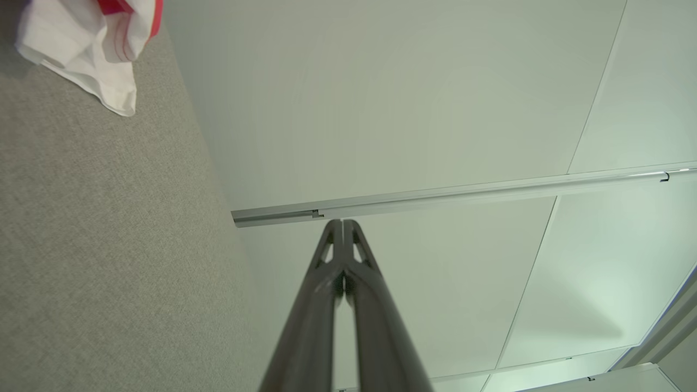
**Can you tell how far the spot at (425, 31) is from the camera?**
The spot at (425, 31) appears at a camera distance of 19.1 inches.

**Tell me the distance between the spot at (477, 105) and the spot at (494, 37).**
The Euclidean distance from the spot at (477, 105) to the spot at (494, 37) measures 5.0 inches.

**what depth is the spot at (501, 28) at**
The depth at the spot at (501, 28) is 19.2 inches.

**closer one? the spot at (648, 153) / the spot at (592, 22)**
Between the spot at (648, 153) and the spot at (592, 22), the one more in the foreground is the spot at (592, 22).

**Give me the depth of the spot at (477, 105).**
Measured from the camera, the spot at (477, 105) is 21.8 inches away.

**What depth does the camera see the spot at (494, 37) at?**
The distance between the lens and the spot at (494, 37) is 19.5 inches.

